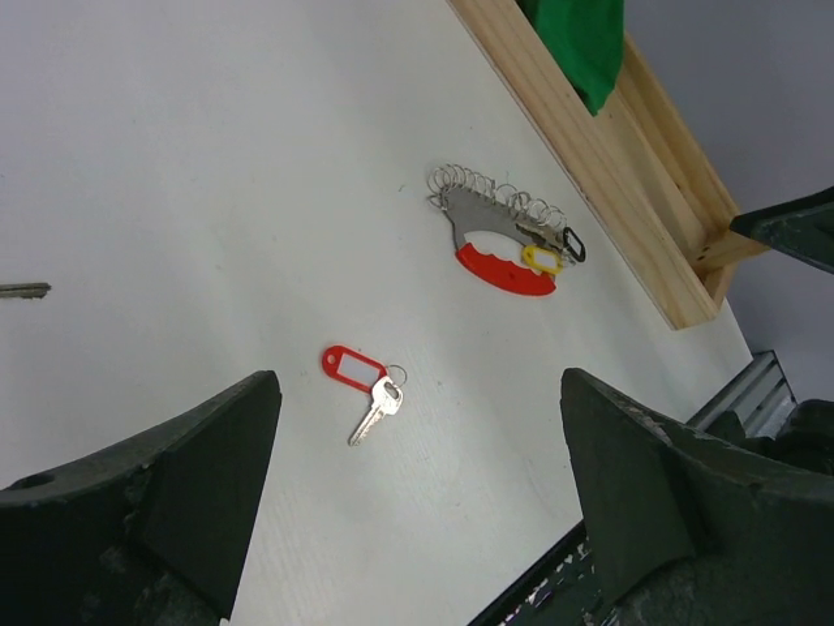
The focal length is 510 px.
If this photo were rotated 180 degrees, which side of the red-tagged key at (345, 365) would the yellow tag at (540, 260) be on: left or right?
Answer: left
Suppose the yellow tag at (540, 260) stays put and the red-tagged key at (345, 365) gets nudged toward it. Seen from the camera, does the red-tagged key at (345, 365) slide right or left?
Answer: right
